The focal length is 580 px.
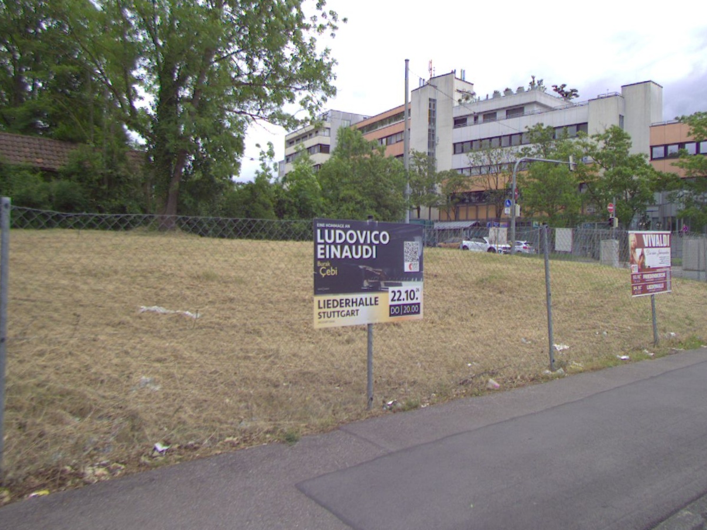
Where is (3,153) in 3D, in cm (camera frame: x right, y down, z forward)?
(-1379, -425, 2330)

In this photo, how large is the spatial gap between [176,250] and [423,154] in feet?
225

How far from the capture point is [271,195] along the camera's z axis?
94.1ft

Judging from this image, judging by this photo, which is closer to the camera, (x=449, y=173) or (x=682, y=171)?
(x=682, y=171)

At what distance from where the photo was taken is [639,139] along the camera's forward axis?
216 feet

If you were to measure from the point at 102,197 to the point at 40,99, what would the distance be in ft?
20.0

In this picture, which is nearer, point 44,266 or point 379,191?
point 44,266

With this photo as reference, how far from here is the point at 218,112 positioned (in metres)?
19.9

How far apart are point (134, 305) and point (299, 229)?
2237 cm

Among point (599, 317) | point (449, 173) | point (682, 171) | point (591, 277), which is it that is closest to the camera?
point (599, 317)

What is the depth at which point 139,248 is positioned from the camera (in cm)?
1181

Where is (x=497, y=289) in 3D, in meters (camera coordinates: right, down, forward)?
(2.69, 0.43, 10.75)

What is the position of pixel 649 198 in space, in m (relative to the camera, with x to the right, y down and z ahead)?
(32.54, -6.97, 62.61)

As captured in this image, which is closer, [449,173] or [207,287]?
[207,287]

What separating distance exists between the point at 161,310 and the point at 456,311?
4224 mm

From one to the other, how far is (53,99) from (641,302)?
2707 cm

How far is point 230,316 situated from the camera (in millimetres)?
7201

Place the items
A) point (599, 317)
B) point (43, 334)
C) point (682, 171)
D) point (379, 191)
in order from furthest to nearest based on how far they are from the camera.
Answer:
point (682, 171) → point (379, 191) → point (599, 317) → point (43, 334)

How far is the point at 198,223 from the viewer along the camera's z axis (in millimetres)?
25435

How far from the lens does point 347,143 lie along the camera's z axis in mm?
33945

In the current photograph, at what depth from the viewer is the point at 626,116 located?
67.0 meters

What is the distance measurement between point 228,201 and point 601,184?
4025 centimetres

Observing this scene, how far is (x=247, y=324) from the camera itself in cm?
704
